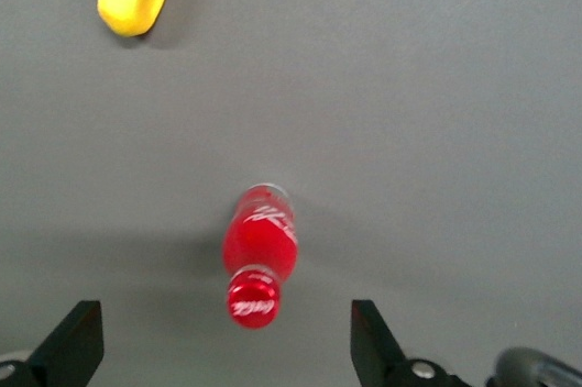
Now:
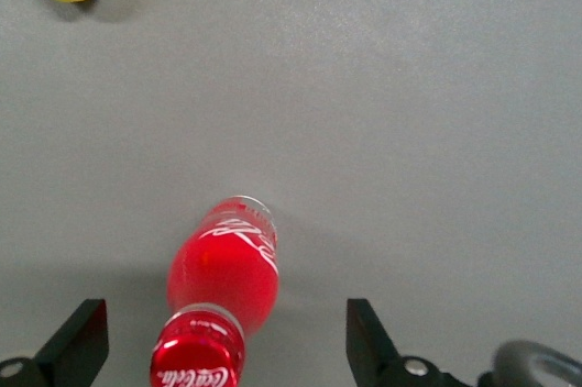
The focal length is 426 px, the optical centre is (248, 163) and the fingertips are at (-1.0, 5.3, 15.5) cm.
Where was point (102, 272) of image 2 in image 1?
[155, 238]
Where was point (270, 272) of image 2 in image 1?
[292, 245]
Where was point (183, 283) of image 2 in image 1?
[237, 252]
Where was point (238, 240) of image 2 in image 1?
[270, 223]
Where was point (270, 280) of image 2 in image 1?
[292, 251]
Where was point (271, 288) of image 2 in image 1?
[292, 256]
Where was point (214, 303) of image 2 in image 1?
[261, 265]
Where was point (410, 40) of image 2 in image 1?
[400, 61]
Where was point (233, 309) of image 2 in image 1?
[272, 269]
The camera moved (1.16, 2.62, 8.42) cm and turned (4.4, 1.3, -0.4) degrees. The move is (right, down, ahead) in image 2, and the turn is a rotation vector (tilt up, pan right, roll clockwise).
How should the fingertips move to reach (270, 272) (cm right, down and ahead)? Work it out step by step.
Match in image 1: (292, 245)
Lens distortion: small, but there's too little parallax to triangulate reliably
Depth by eye ≈ 17.4 cm
Right of the camera = (x - centre x) × depth / focal length = (270 - 248) × 17.4 / 426 = 0.9 cm
Down from the camera = (y - centre y) × depth / focal length = (272 - 163) × 17.4 / 426 = 4.5 cm
From the fingertips = (right, down, depth) - fingertips = (0.9, 4.5, 17.4) - (-1.0, 5.3, 15.5) = (1.9, -0.8, 1.9) cm
Would closing now pinch that exact spot? no
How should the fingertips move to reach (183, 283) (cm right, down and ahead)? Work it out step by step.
Match in image 1: (237, 252)
Lens distortion: small
Without the rotation = (237, 252) rotated by (-4.4, -1.3, 0.4) degrees = (226, 287)
Shift in x = 226 - 183 = 43 px
Pixels from centre = 226 - 248 = -22 px
Depth = (focal length × move right - pixels from centre × move ahead) / shift = (426 × 1.16 - (-22) × 8.42) / 43 = (494.16 - (-185.24)) / 43 = 679.4 / 43 = 15.8 cm
Right of the camera = (x - centre x) × depth / focal length = (183 - 248) × 15.8 / 426 = -2.4 cm
Down from the camera = (y - centre y) × depth / focal length = (283 - 163) × 15.8 / 426 = 4.5 cm
From the fingertips = (right, down, depth) - fingertips = (-2.4, 4.5, 15.8) - (-1.0, 5.3, 15.5) = (-1.4, -0.8, 0.3) cm
Would closing now pinch that exact spot? yes
